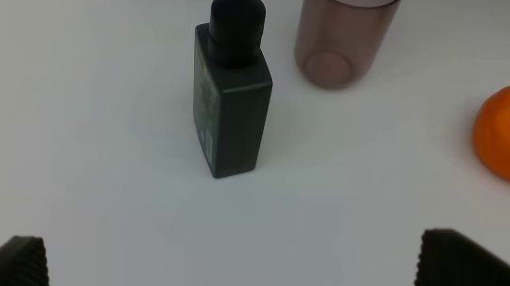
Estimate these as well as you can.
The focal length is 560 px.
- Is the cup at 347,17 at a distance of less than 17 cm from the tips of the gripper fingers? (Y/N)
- N
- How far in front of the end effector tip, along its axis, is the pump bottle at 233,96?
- About 210 mm.
